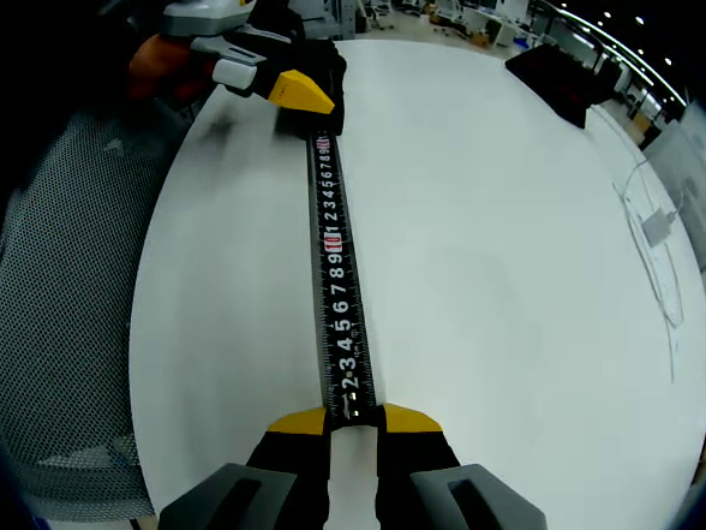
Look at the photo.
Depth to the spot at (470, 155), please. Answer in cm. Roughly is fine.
Around 19 centimetres.
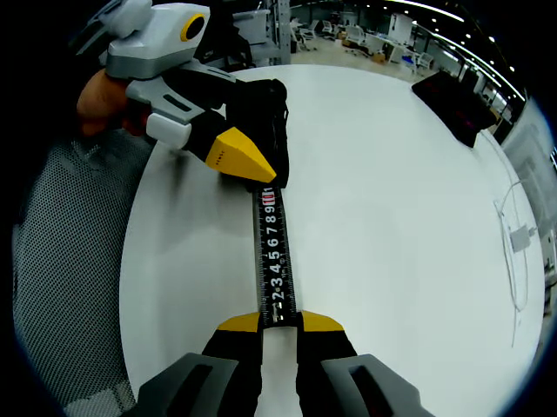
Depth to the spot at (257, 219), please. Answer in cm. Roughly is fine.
Around 14 centimetres.
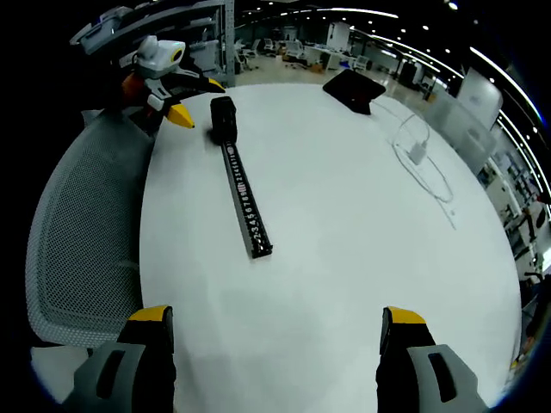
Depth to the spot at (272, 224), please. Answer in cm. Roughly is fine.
Around 24 centimetres.
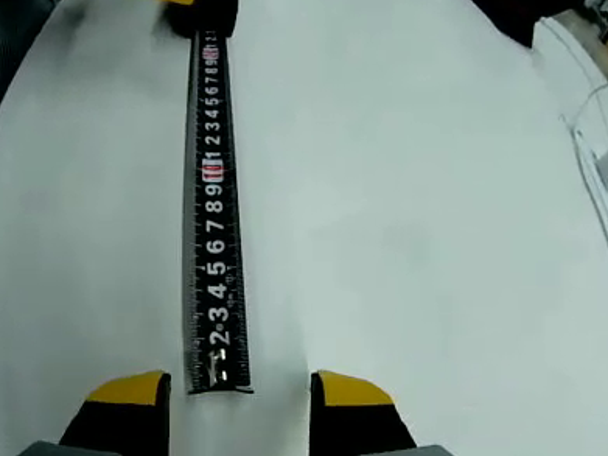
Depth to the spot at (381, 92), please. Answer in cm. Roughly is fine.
Around 22 centimetres.
